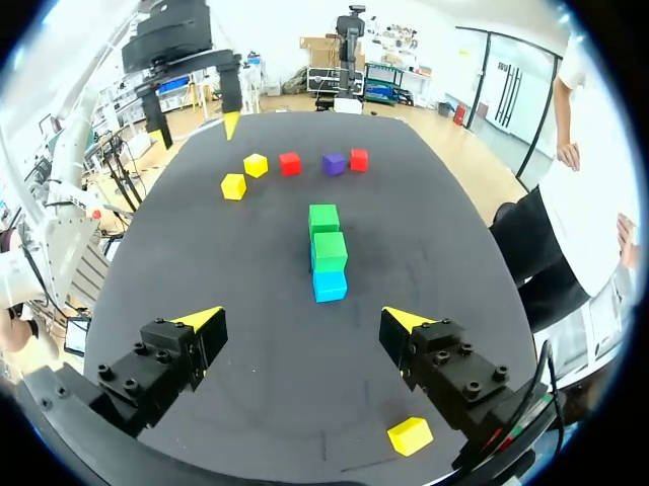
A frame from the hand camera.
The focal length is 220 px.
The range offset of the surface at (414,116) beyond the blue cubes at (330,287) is 260.7cm.
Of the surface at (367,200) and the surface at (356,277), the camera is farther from the surface at (367,200).
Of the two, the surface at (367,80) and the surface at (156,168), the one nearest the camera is the surface at (156,168).
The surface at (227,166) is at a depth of 39.6cm.
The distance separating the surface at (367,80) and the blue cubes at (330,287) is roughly 410.6cm.
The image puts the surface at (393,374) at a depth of 17.5cm.
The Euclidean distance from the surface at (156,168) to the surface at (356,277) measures 245.1cm.
